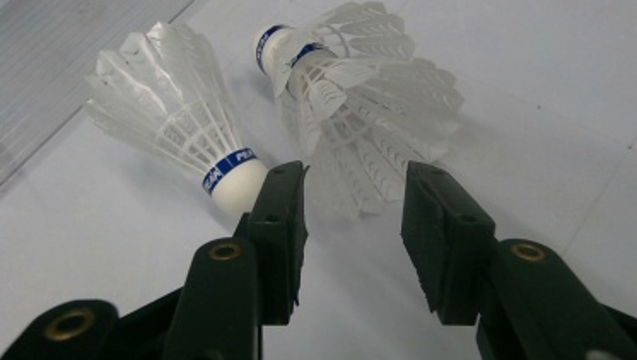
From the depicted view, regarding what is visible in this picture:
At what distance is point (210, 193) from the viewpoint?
0.497ft

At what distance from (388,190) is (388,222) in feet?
0.046

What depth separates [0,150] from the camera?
0.222 m

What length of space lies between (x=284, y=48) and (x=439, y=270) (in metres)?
0.116

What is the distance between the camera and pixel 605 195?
5.21 inches

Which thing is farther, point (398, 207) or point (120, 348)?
point (398, 207)

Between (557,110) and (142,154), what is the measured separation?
196 millimetres

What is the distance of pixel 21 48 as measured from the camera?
0.262 meters

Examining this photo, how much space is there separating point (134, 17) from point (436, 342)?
258mm

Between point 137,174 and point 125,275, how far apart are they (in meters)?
0.051

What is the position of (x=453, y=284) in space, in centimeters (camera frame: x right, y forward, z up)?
(2.7, 7.4, -2.1)

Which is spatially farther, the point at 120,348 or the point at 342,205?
the point at 342,205

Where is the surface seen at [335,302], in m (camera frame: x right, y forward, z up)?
(0.007, 0.141, -0.047)

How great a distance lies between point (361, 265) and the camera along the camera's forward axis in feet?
0.474

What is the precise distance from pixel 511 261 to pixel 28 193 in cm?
23.8

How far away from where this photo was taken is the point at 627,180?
5.22 inches

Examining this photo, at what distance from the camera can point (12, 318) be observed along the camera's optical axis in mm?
174

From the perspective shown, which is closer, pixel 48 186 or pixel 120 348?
pixel 120 348

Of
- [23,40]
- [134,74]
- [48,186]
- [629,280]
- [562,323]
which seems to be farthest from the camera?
[23,40]

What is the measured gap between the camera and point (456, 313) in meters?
0.075

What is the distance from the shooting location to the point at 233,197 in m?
0.147

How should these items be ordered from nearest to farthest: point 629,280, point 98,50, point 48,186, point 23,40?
1. point 629,280
2. point 48,186
3. point 98,50
4. point 23,40

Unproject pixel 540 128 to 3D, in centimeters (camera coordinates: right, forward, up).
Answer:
(9.0, 14.9, 2.1)
